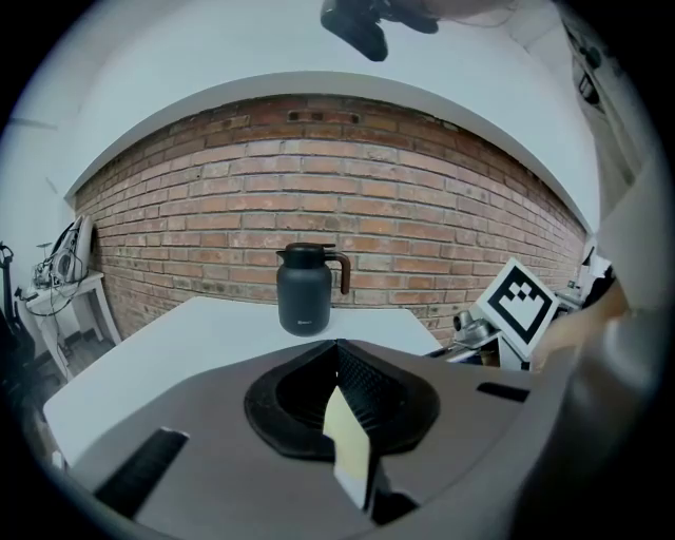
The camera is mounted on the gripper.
The z-distance from the camera to point (x=392, y=328) is 41.9 centimetres.
Judging by eye, point (x=362, y=262) is 50.0 centimetres from the camera.
From where the picture was taken, point (x=438, y=217) is about 47.5 centimetres away.
The segment joining point (x=375, y=251) and point (x=362, y=262) has a length of 5.5 centimetres.
The vector from point (x=268, y=234) to point (x=438, y=217) has a length of 56.1 centimetres.
Taking depth into account, point (x=392, y=328) and point (x=443, y=152) are 61.4 centimetres apart.
In this image, the depth of point (x=443, y=152) is roughly 42.2 centimetres.
